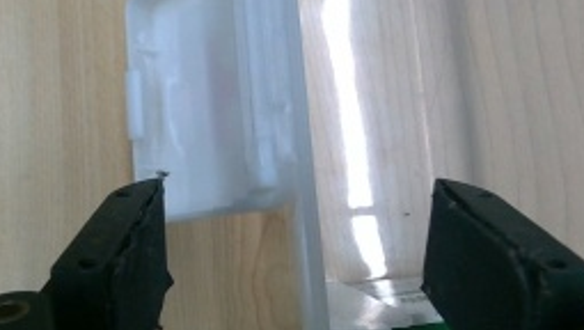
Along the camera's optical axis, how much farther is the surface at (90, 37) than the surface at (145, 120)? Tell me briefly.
Estimated 5.6 cm.
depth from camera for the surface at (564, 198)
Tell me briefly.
I'd estimate 20.5 cm.
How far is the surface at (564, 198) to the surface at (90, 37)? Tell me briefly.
Straight line: 20.0 cm.
